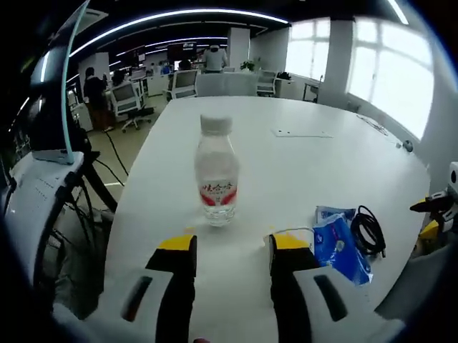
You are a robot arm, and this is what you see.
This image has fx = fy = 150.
At what distance from the camera does the white cap seen at (215, 124) appear? Round it.
5 inches
What would a ruler say the white cap seen at (215, 124) is, lengthwise? Round it.
1 inch
